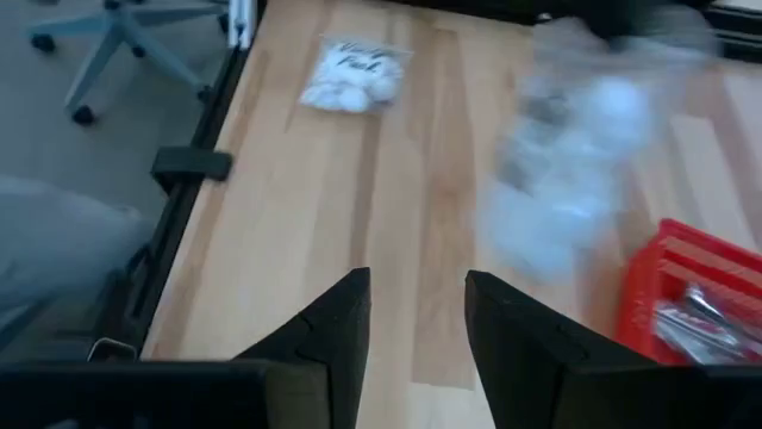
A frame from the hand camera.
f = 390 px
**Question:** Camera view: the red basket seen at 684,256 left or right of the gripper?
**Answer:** right

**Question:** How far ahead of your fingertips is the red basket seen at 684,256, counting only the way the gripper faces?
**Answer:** 173 millimeters

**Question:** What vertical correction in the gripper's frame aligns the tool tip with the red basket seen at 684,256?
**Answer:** 78 millimeters down

